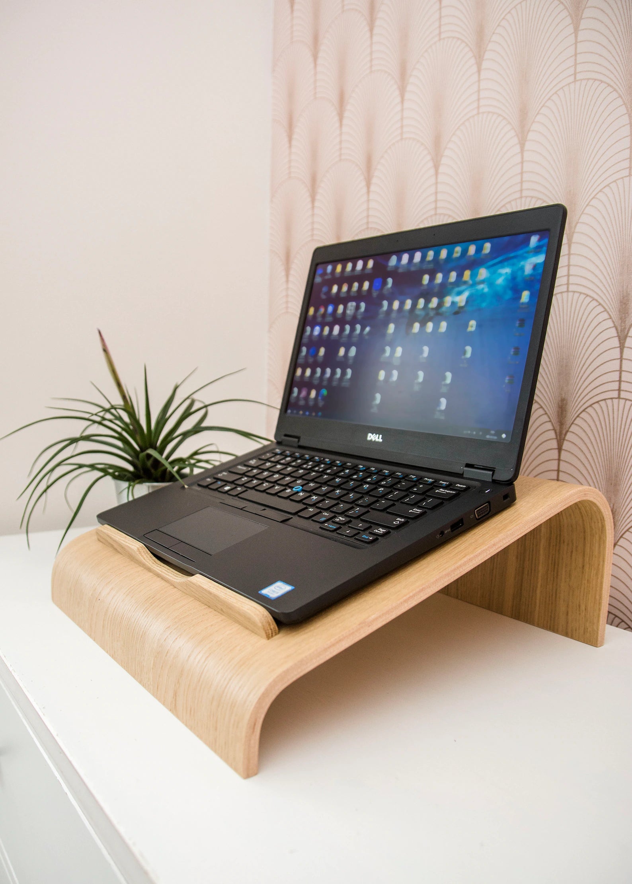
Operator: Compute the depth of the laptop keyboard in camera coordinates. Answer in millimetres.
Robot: 565
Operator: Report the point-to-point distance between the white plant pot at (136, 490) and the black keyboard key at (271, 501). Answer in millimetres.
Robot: 202
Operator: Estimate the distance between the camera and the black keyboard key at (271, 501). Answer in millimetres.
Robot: 574
